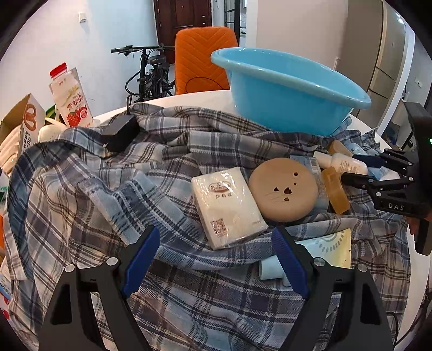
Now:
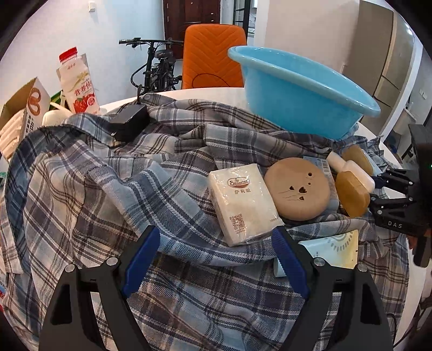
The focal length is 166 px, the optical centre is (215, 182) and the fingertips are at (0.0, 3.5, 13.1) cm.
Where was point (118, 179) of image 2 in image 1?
[104, 190]
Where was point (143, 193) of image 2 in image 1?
[127, 201]
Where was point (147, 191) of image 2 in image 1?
[130, 199]
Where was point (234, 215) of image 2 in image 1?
[215, 220]
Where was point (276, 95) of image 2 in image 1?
[262, 97]
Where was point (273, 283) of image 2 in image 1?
[259, 286]
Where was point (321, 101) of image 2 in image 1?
[308, 98]
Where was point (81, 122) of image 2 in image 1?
[73, 136]
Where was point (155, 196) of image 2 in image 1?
[139, 204]
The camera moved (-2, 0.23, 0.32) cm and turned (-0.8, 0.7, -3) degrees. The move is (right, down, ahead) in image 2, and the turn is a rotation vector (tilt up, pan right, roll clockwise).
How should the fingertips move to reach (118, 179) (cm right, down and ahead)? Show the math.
In image 1: (104, 190)
Lens distortion: too large to triangulate
Depth ~ 11.6 cm
Right of the camera ~ -7.8 cm
Down from the camera ~ -0.2 cm
Offset = (right, down, depth) - fingertips = (-7.8, -0.2, 11.6) - (0.0, 3.5, 13.1) = (-7.8, -3.7, -1.5) cm
Between the fingers? no
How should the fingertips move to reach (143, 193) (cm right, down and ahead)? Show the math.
In image 1: (127, 201)
Lens distortion: too large to triangulate
Depth ~ 12.7 cm
Right of the camera ~ -5.9 cm
Down from the camera ~ 0.9 cm
Offset = (right, down, depth) - fingertips = (-5.9, 0.9, 12.7) - (0.0, 3.5, 13.1) = (-5.9, -2.6, -0.4) cm
Between the fingers? no
